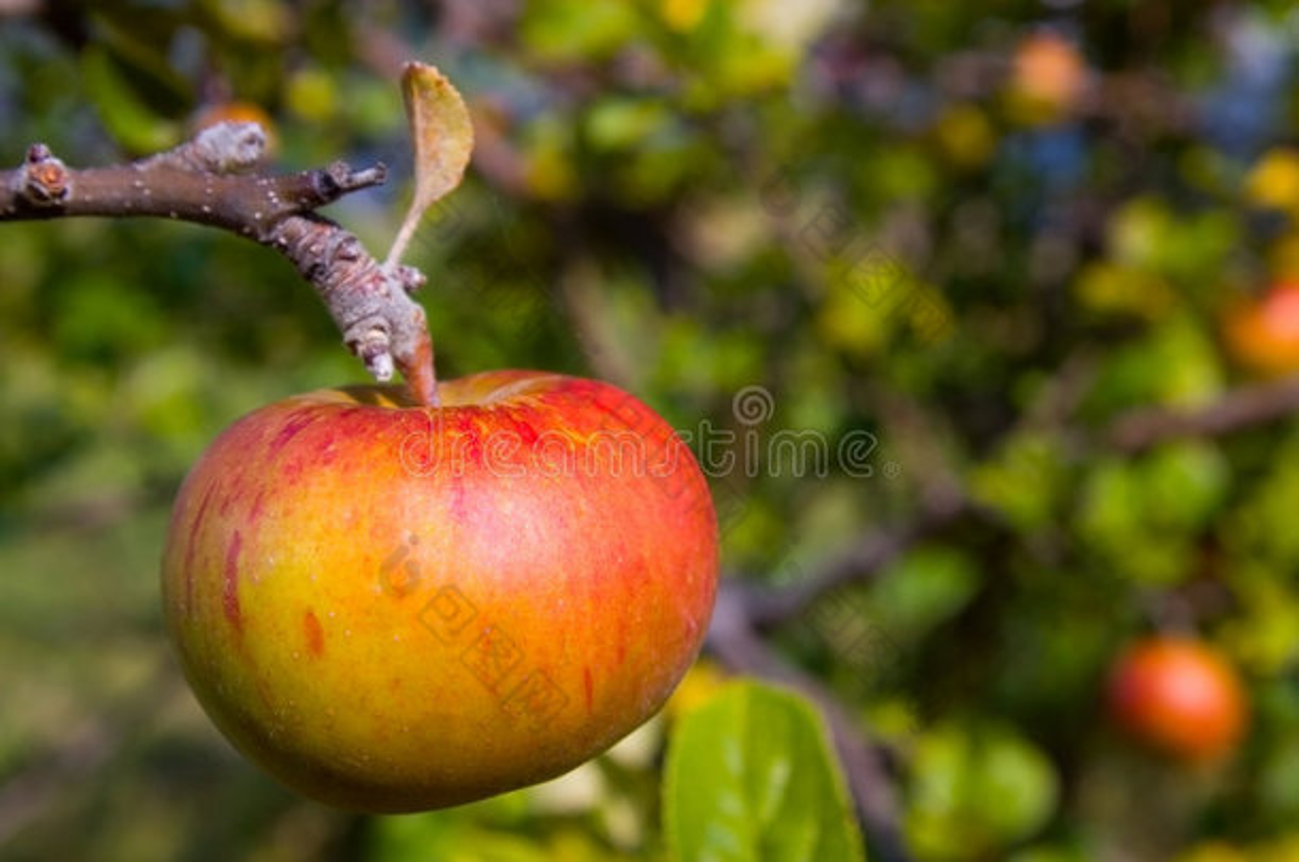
the red and yellow apple near (x=439, y=584) camera distance:
245 millimetres
the spot at (x=294, y=597)/the spot at (x=143, y=79) closer to camera:
The spot at (x=294, y=597)
the sunlit leaf near (x=433, y=143) camera depth:
263 millimetres
